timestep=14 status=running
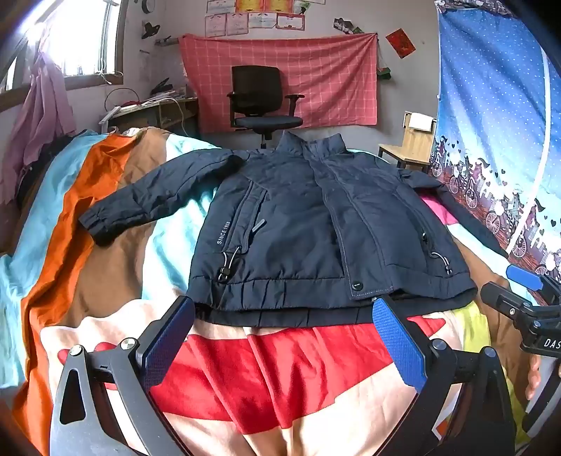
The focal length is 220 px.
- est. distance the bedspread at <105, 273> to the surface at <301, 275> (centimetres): 33.5
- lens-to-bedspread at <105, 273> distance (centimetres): 27.7
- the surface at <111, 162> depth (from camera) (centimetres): 51.0
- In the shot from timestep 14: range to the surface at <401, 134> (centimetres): 201.9
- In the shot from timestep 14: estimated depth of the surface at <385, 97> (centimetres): 177.3
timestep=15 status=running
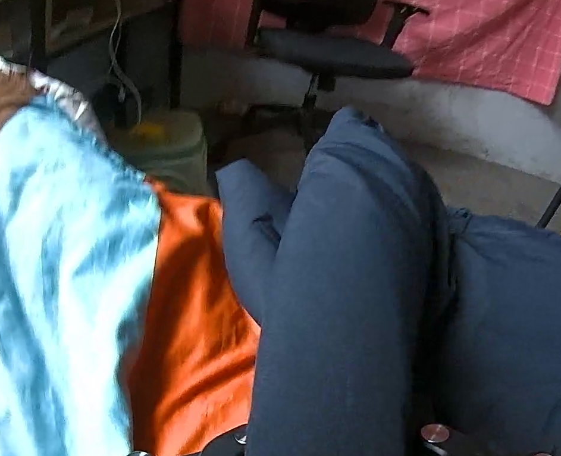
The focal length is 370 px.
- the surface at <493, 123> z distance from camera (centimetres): 163.9
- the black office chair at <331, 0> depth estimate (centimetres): 119.3
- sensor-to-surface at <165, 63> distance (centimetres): 153.9
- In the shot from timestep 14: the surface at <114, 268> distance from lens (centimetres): 28.5
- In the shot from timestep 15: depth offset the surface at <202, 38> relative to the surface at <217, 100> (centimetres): -31.9
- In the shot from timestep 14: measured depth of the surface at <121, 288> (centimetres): 25.7
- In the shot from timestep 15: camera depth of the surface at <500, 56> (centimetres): 141.3
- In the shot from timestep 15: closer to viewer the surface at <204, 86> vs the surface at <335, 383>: surface at <335, 383>
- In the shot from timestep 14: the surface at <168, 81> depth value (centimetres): 137.2
